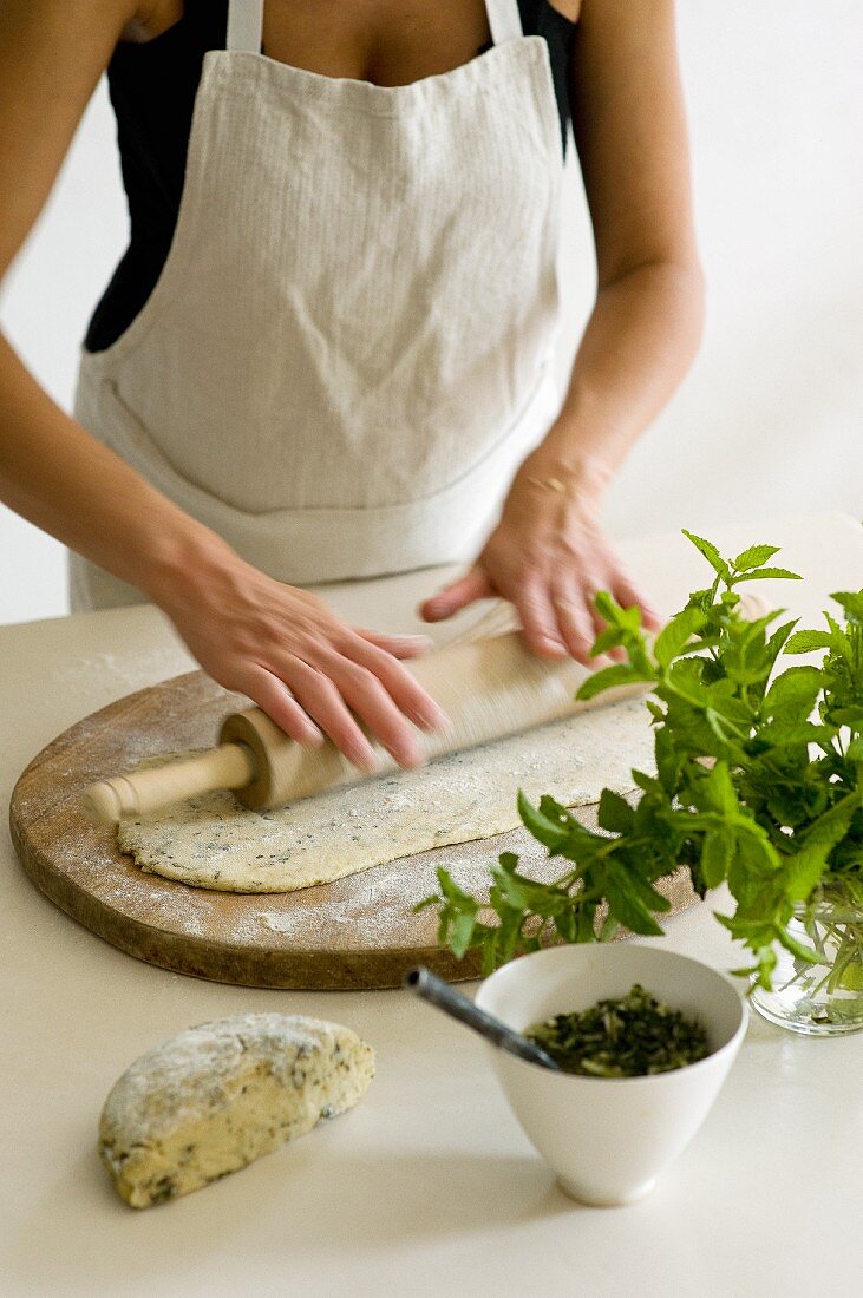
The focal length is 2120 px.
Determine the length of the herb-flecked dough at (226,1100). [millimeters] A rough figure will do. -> About 129 millimeters.
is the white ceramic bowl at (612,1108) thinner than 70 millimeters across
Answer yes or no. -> No.
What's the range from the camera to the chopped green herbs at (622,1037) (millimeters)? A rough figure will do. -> About 931 millimeters.
